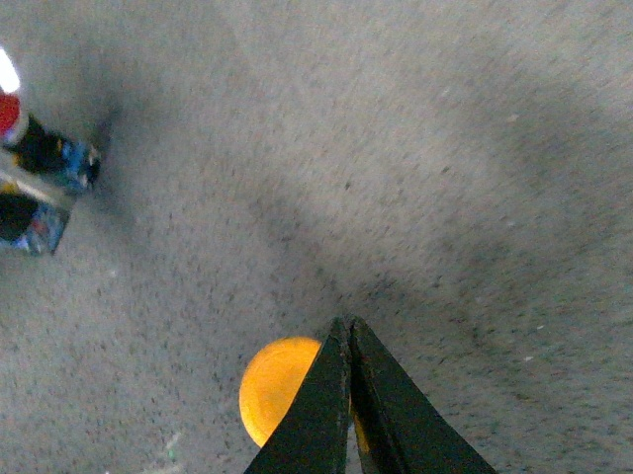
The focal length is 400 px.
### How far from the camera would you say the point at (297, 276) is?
Roughly 22.5cm from the viewpoint.

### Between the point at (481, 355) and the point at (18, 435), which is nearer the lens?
Should be the point at (481, 355).

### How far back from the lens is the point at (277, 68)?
It's 29.0cm away.

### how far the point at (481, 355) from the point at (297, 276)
Around 10.3cm, point to point.

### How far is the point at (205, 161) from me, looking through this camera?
That's 27.5cm.

